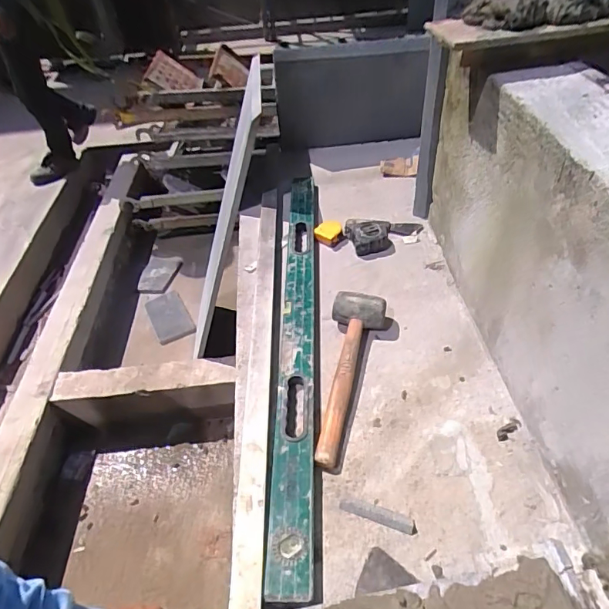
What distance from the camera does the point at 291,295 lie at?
956 mm

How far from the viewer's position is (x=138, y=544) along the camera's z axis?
137.0 cm

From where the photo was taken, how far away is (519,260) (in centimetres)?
68.6

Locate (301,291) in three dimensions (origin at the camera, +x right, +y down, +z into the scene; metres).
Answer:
(-0.005, -0.027, 0.962)

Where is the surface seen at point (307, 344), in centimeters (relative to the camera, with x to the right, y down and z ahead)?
(0.5, 7.2, 86.1)

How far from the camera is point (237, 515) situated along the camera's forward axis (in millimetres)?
647

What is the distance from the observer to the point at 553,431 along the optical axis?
2.111 ft

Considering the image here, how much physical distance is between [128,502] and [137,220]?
1631 millimetres

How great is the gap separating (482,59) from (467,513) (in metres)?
0.698

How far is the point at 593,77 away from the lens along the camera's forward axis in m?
0.709

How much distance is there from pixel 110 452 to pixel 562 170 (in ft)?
5.139

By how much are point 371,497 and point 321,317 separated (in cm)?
36.6

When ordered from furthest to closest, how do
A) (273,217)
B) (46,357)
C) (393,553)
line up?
1. (46,357)
2. (273,217)
3. (393,553)

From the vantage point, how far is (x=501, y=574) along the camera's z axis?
54.2cm

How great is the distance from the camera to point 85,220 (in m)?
2.665

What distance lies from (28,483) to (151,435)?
386mm

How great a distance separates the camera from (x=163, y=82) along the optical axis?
258.7cm

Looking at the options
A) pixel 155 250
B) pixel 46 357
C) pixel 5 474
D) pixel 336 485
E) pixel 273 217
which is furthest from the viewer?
pixel 155 250

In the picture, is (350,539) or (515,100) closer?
(350,539)

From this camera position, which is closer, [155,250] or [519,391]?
[519,391]

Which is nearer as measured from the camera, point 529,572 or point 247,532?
point 529,572

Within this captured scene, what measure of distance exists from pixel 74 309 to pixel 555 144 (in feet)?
5.677

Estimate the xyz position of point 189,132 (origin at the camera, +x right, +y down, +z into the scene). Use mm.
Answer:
(-625, -929, 2561)
